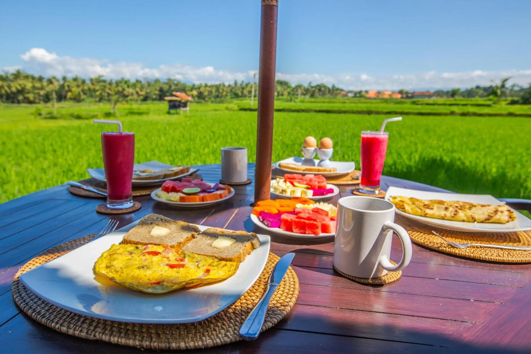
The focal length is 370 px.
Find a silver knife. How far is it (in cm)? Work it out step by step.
Pixel: (264, 301)
Edge pixels: (245, 339), (289, 253)
Apparent size = √((289 − 245)² + (339 − 253)²) = 97 px
Actual size ≈ 10.3 cm
Depth = focal length × actual size / apparent size = 370 × 10.3 / 97 = 39.3 cm
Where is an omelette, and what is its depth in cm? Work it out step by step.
Pixel: (160, 268)
Edge pixels: (94, 265), (235, 272)
Apparent size = √((235 − 94)² + (272 − 265)²) = 141 px
Actual size ≈ 17.0 cm
Depth = focal length × actual size / apparent size = 370 × 17.0 / 141 = 44.6 cm
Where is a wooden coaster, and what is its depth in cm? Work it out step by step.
Pixel: (157, 332)
Edge pixels: (17, 304), (285, 315)
Apparent size = √((285 − 17)² + (315 − 304)²) = 268 px
Actual size ≈ 27.8 cm
Depth = focal length × actual size / apparent size = 370 × 27.8 / 268 = 38.4 cm
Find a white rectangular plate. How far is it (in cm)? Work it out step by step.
Pixel: (133, 303)
Edge pixels: (20, 280), (247, 288)
Apparent size = √((247 − 20)² + (288 − 280)²) = 227 px
Actual size ≈ 24.8 cm
Depth = focal length × actual size / apparent size = 370 × 24.8 / 227 = 40.4 cm
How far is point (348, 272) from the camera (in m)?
0.511
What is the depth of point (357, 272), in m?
0.505
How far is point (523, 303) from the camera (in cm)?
45.4
